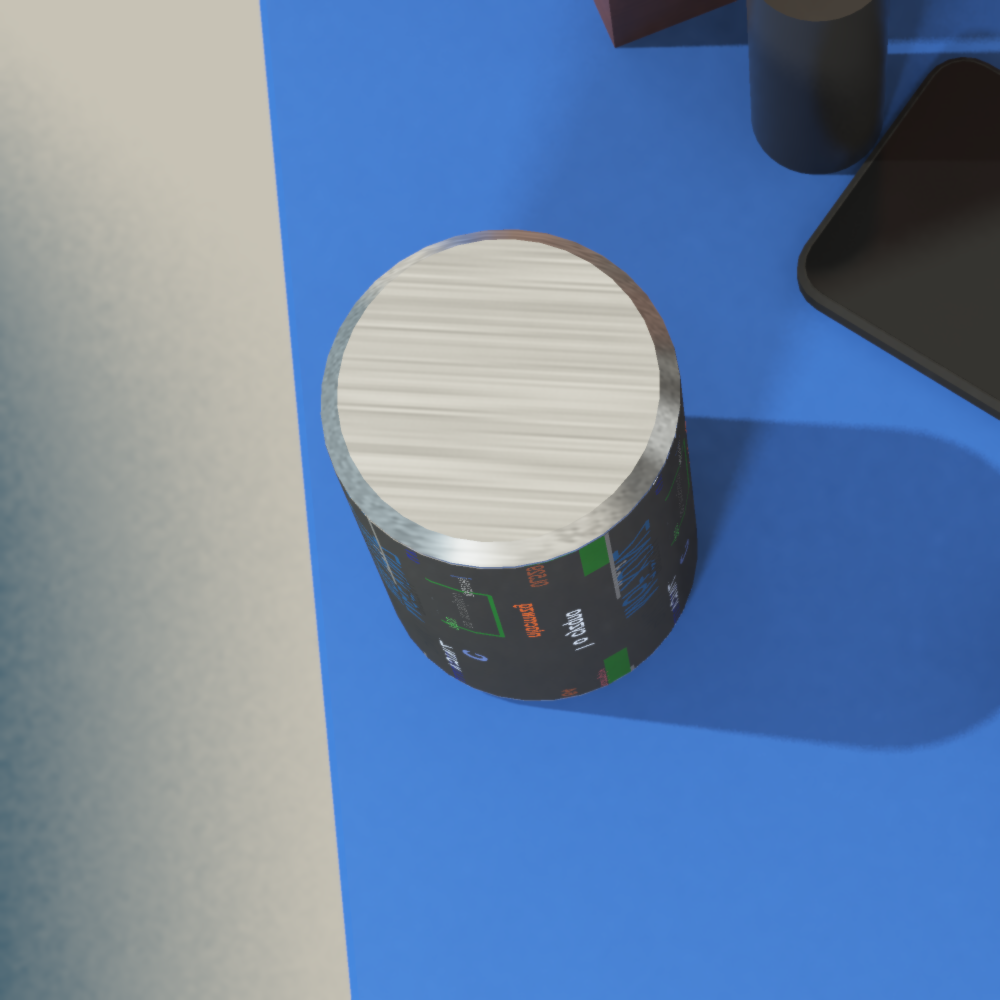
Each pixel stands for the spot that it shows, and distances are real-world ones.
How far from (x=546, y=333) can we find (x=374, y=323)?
3.6cm

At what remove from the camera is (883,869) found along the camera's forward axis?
698mm

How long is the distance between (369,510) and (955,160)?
20.0 cm

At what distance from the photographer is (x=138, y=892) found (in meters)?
1.334

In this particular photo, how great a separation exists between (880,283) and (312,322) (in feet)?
0.454

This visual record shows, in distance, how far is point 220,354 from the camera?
1413mm

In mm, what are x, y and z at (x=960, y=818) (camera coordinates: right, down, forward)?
(105, 72, 700)

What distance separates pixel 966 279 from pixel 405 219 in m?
0.138

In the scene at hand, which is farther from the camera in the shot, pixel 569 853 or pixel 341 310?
pixel 341 310

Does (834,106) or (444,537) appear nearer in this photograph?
(444,537)

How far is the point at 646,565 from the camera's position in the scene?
25.90 inches

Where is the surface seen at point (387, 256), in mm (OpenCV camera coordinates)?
(-28, -60, 759)

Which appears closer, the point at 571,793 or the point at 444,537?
the point at 444,537

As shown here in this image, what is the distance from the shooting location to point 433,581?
638 millimetres

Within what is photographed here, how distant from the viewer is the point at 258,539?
1382 mm

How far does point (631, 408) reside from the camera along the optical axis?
0.623 metres

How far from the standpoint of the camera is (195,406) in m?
1.406
